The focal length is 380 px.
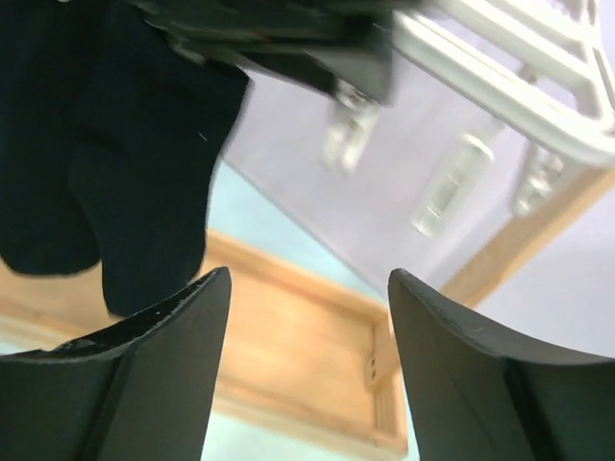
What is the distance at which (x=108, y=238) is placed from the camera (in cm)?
23.5

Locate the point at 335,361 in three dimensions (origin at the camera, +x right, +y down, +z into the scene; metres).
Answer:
(0.036, 0.194, 0.566)

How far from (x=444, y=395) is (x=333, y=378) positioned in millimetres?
483

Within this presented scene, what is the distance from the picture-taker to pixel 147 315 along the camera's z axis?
0.10 meters

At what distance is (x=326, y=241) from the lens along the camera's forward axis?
0.79 metres

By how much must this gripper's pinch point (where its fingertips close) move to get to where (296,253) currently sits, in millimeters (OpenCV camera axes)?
(-28, 21, 570)

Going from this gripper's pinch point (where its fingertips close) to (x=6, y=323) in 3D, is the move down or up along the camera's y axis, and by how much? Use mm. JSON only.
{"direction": "down", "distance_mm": 73}

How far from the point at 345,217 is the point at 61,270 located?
54.3 centimetres

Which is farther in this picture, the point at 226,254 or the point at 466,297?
the point at 226,254

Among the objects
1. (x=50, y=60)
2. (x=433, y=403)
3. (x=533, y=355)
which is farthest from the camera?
(x=50, y=60)

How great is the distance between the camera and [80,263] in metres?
0.28

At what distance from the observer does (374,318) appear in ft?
2.11

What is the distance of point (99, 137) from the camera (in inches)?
7.55

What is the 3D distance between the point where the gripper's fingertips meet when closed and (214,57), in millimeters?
103

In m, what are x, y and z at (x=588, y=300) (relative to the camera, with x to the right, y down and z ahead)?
(0.435, 0.106, 0.584)

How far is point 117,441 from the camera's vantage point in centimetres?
7.0

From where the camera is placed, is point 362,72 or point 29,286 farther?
point 29,286

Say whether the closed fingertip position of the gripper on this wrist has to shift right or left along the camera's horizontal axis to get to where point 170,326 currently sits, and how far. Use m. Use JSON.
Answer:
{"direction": "left", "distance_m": 0.032}

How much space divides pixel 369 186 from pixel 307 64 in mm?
567

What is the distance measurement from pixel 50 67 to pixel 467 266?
0.43 meters

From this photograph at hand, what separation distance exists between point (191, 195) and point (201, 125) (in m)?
0.05

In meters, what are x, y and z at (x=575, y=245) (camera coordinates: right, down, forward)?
(0.403, 0.019, 0.569)

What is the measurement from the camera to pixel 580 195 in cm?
33.5

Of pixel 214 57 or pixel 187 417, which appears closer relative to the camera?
pixel 187 417

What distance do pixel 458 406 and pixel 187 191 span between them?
188mm

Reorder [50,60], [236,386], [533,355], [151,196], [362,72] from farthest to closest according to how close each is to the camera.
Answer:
[236,386], [151,196], [50,60], [362,72], [533,355]

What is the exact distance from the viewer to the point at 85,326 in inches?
16.95
